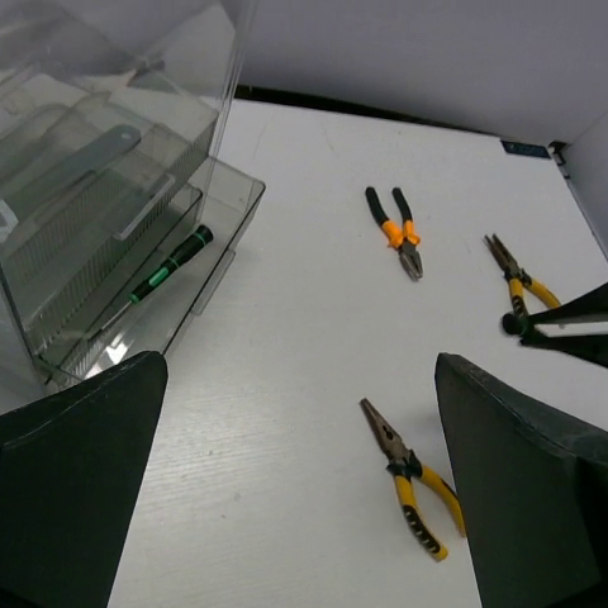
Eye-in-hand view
**Question:** Is the green-black screwdriver still farther away than 4 inches along the line the tool tip is pointing? Return a boolean.
**Answer:** true

**Question:** what depth is the silver wrench at
Give it in inches.
**Answer:** 16.1

**Question:** Left or right of the claw is the green-black screwdriver?
**Answer:** left

